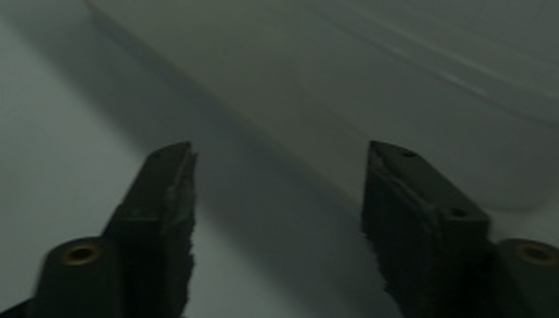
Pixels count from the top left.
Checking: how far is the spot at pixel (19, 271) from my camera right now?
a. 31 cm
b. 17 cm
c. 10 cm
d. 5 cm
b
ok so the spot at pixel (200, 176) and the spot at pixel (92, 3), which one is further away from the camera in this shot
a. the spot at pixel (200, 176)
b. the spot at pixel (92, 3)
b
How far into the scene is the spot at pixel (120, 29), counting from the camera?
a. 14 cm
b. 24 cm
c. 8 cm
b
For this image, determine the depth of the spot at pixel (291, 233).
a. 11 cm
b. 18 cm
b
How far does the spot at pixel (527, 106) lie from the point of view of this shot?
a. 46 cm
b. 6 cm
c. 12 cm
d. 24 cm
c
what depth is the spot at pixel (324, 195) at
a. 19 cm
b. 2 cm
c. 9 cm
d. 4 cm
a
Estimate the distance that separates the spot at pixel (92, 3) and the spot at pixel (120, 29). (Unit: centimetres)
3 cm
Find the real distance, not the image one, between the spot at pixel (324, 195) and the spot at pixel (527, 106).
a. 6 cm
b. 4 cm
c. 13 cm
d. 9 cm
d
